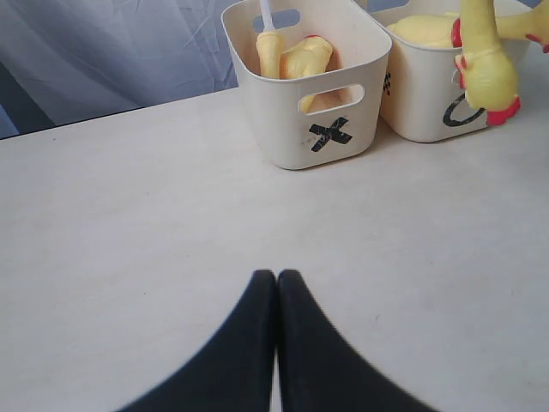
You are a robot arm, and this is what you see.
The surface at (61, 246) and the surface at (81, 362): which is further from the camera?
surface at (61, 246)
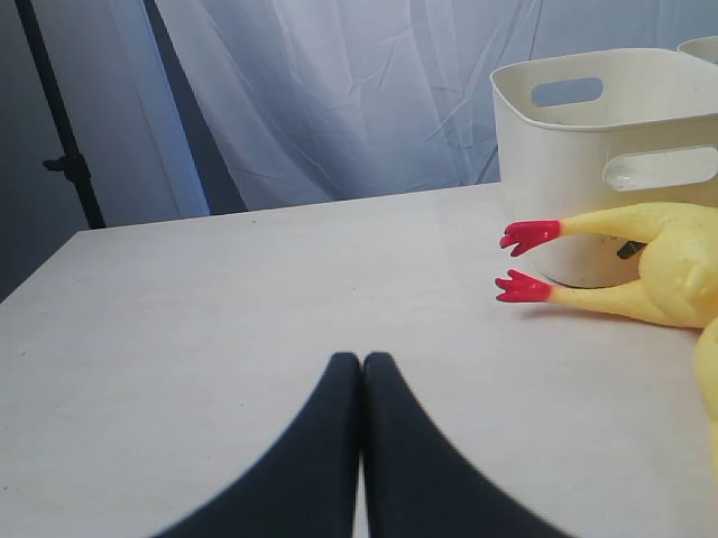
The surface at (473, 242) and the surface at (53, 500): which is further from the camera?
surface at (473, 242)
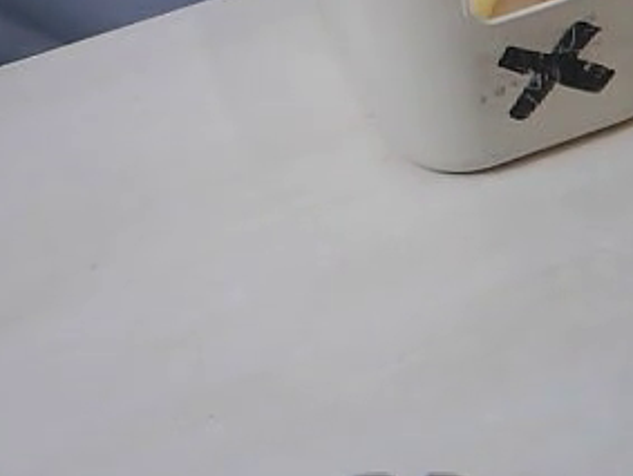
The surface at (289, 354) and the surface at (50, 222): which is further from the camera?
surface at (50, 222)
